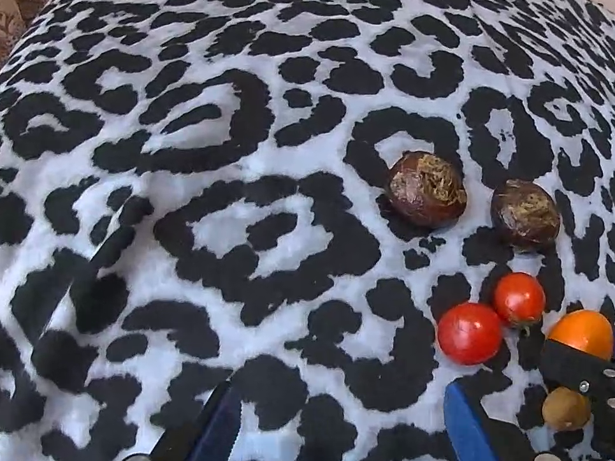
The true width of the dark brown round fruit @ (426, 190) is 4.1 cm.
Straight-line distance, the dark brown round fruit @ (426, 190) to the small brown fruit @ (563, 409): 12.9 cm.
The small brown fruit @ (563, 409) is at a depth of 16.6 cm.
